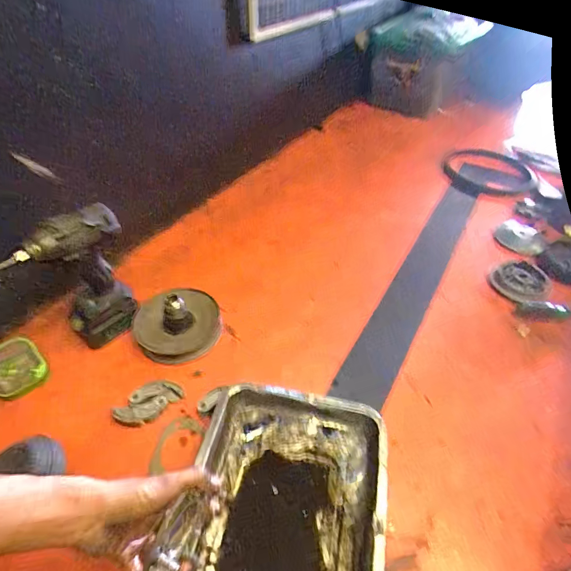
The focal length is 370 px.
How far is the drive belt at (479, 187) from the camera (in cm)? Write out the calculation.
Endpoints: (442, 163), (536, 182)
True size ≈ 32.1 cm
Size in the image = √((536 - 442)² + (182 - 163)²) = 96 px
Distance from the camera = focal length · true size / size in the image = 370 · 32.1 / 96 = 123.7 cm
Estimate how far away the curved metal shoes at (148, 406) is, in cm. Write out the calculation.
Endpoints: (119, 423), (174, 382)
True size ≈ 11.3 cm
Size in the image = √((174 - 119)² + (423 - 382)²) = 69 px
Distance from the camera = focal length · true size / size in the image = 370 · 11.3 / 69 = 60.6 cm
